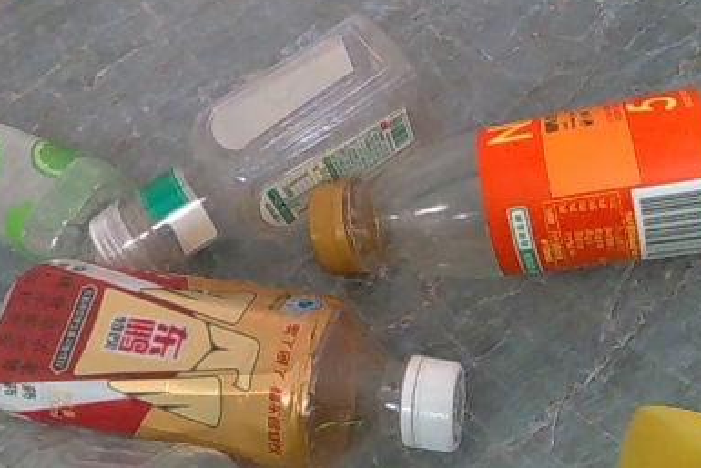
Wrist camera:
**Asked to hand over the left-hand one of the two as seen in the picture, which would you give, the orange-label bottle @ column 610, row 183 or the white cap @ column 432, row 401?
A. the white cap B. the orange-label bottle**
A

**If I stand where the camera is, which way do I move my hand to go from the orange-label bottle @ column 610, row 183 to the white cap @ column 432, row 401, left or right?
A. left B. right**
A

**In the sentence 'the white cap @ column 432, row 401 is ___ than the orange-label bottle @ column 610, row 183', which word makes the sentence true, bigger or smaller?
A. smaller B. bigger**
A

